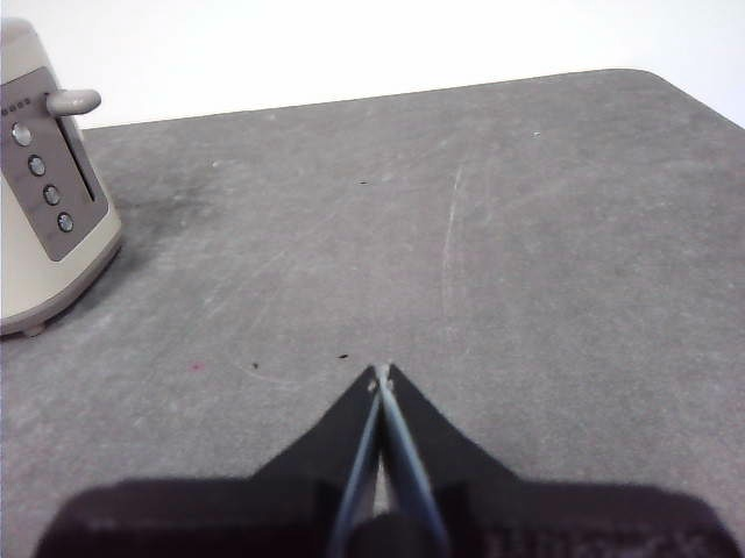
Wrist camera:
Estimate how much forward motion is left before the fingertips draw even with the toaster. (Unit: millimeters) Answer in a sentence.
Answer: Ignoring sideways offset, the toaster is ahead of the fingertips along the approach axis by 242 millimeters.
